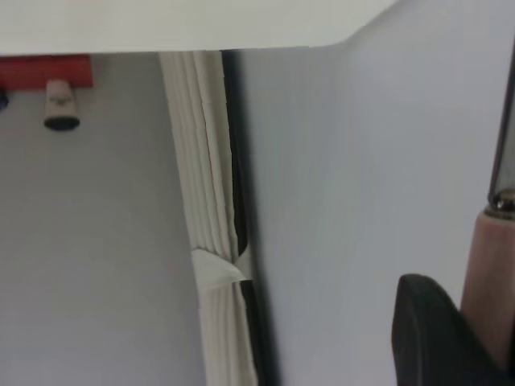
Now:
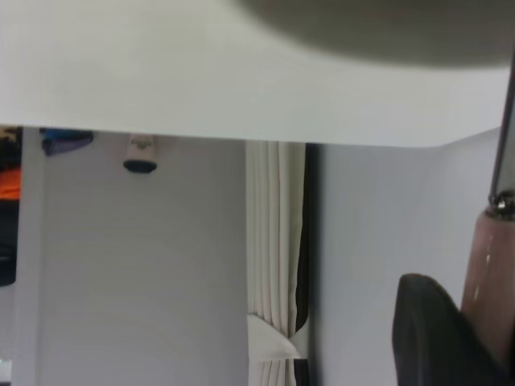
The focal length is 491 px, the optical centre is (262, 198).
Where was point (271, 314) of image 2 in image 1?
[213, 244]
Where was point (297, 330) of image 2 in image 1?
[240, 254]
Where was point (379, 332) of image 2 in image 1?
[310, 227]
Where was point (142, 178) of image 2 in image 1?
[66, 135]
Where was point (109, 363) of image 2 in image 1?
[60, 318]
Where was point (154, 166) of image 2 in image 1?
[76, 120]
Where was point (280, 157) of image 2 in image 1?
[202, 94]
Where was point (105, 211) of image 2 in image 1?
[33, 172]
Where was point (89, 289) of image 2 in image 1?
[29, 251]
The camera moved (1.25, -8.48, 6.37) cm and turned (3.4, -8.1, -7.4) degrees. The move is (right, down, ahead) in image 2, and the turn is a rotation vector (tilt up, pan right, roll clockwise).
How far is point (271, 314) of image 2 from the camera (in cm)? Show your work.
Match in image 1: (213, 244)
Lens distortion: small
With the camera's turn undone = (213, 244) rotated by (-3.4, 8.1, 7.4) degrees = (275, 271)
Shift in y = 271 − 314 = -43 px
Pixels from centre = 271 − 198 = 73 px
Depth = (focal length × move down − pixels from centre × move ahead) / shift = (491 × (-8.48) − 73 × 6.37) / (-43) = (-4163.68 − 465.01) / (-43) = -4628.69 / (-43) = 107.6 cm
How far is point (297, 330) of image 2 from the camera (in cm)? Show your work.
Match in image 1: (240, 254)
Lens distortion: small
With the camera's turn undone = (240, 254) rotated by (-3.4, 8.1, 7.4) degrees = (300, 285)
Shift in y = 285 − 330 = -45 px
Pixels from centre = 285 − 198 = 87 px
Depth = (focal length × move down − pixels from centre × move ahead) / shift = (491 × (-8.48) − 87 × 6.37) / (-45) = (-4163.68 − 554.19) / (-45) = -4717.87 / (-45) = 104.8 cm
